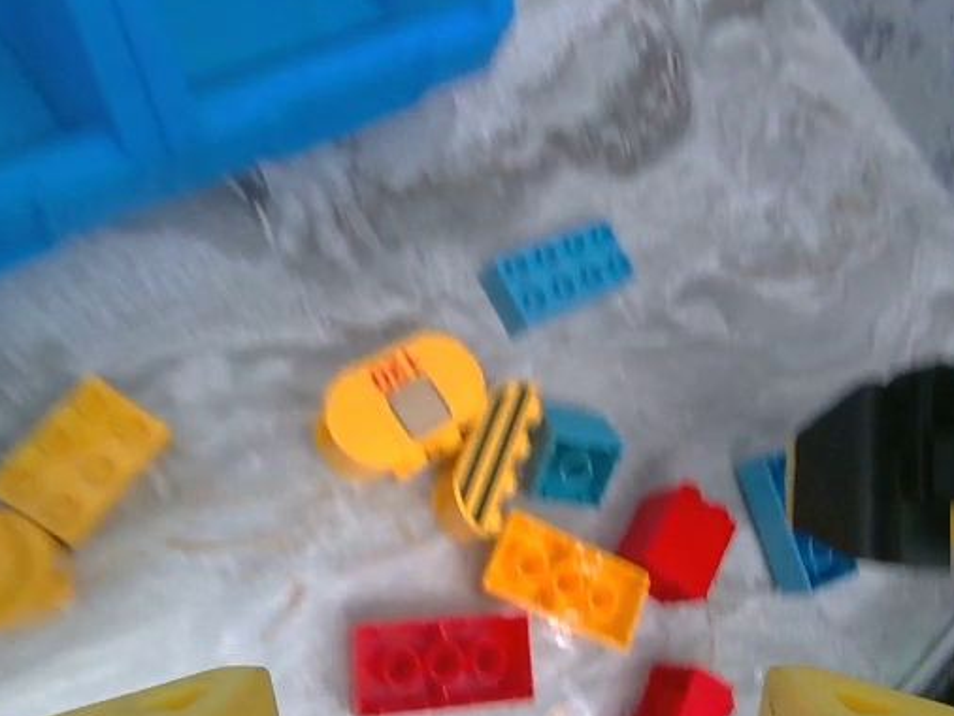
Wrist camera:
Give the depth of the loose lego at (517,545) relative to the camera. -> I'd say 28.2 cm.
Not the length, the width: how wide is the loose lego at (517,545)? -> I'd say 3.4 cm.
